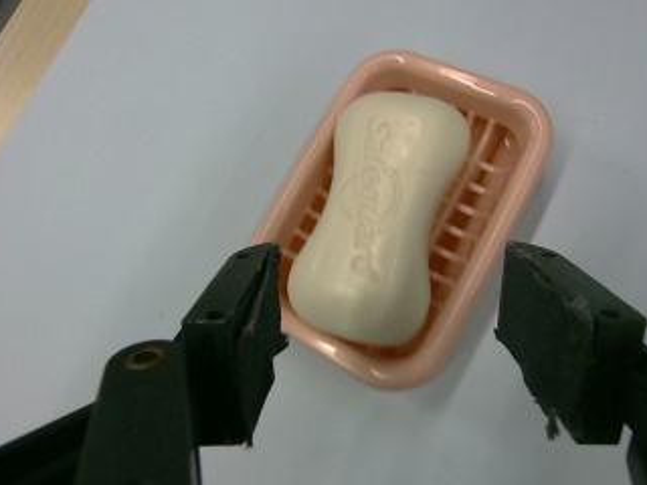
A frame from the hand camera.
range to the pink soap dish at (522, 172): 15 centimetres
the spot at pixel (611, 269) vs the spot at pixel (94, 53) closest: the spot at pixel (611, 269)
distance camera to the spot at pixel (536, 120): 15 centimetres
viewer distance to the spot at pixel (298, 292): 15 centimetres
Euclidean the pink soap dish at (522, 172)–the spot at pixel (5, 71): 32 centimetres
